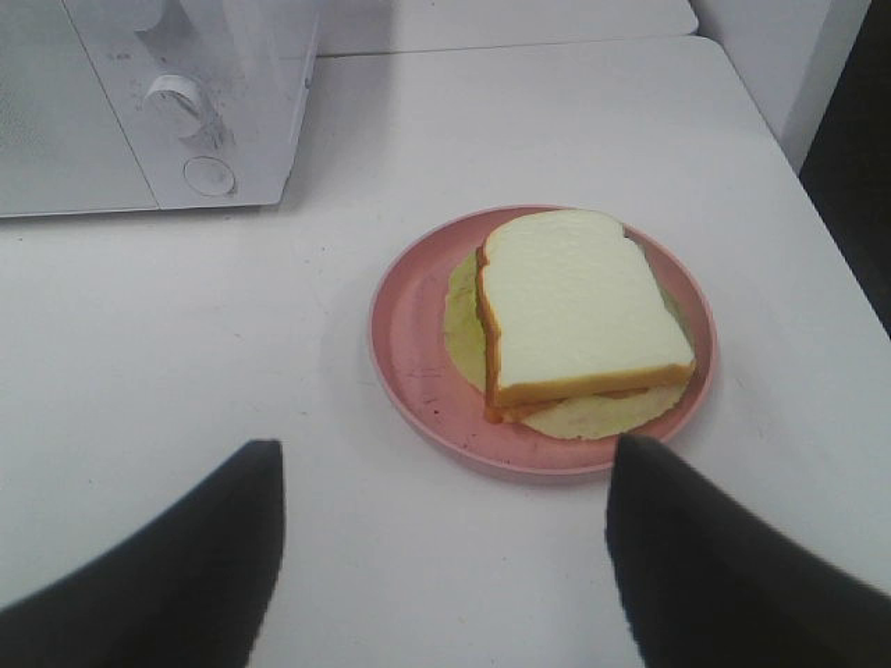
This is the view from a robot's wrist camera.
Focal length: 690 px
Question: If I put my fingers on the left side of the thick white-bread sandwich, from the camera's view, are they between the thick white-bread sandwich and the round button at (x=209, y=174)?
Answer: Yes.

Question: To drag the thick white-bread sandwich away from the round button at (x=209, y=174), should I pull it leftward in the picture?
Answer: No.

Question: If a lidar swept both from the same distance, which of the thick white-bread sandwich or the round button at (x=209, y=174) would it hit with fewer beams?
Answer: The round button.

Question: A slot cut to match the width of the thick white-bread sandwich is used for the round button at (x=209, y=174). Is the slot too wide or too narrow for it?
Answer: Too wide.

